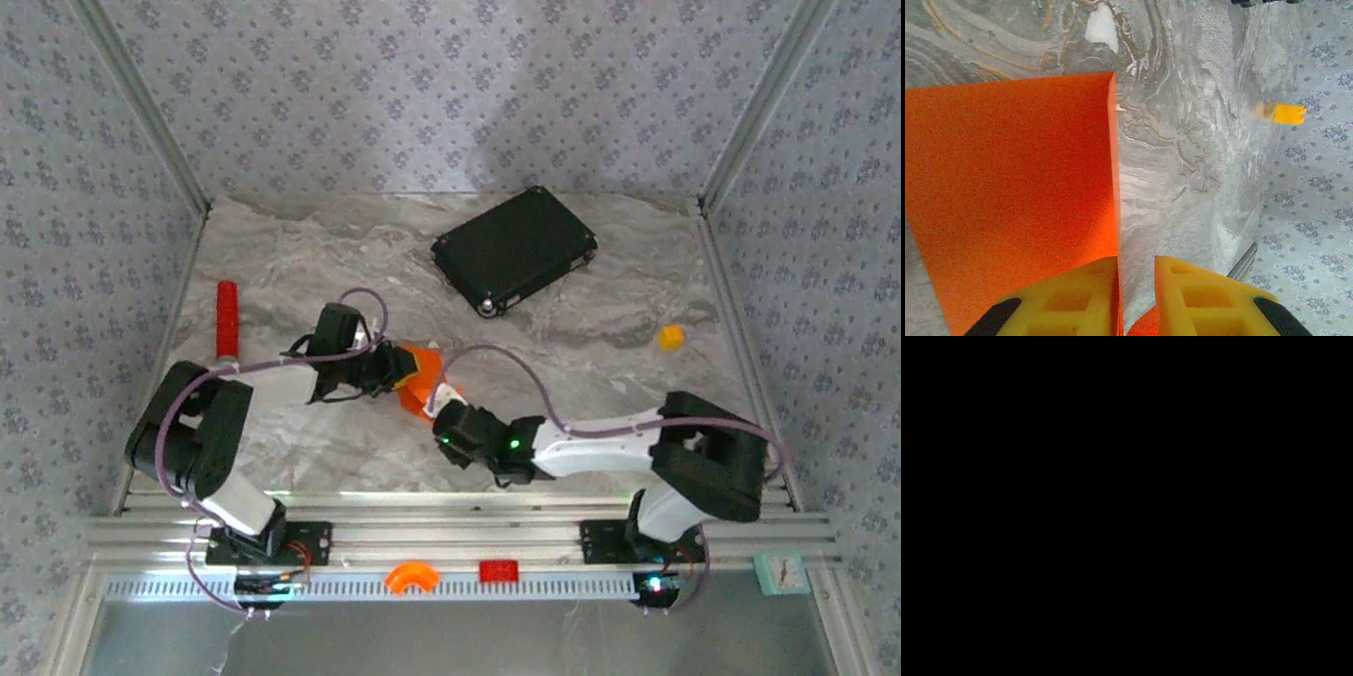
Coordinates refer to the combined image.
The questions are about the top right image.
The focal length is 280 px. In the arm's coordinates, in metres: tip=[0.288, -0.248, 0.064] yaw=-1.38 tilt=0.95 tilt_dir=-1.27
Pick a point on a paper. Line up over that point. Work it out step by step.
Paper: at (1011, 196)
Spot straight below the gripper: (1050, 228)
Gap right in the picture: about -0.014 m
Gap up in the picture: about 0.020 m
Picture right, in the arm's axes = (cos(yaw), sin(yaw)) = (cos(-1.38), sin(-1.38)) = (0.190, -0.982)
Picture up, in the arm's axes = (-sin(yaw), cos(yaw)) = (0.982, 0.190)
Move = gap right * picture right + gap up * picture up = -0.014 * (0.190, -0.982) + 0.020 * (0.982, 0.190) = (0.017, 0.018) m
Goal = tip + move = (0.288, -0.248) + (0.017, 0.018) = (0.305, -0.230) m
Distance to move = sqrt(0.017^2 + 0.018^2) = 0.025 m
Lined up before moving (within 0.02 m)? 0.025 >= 0.02, so no
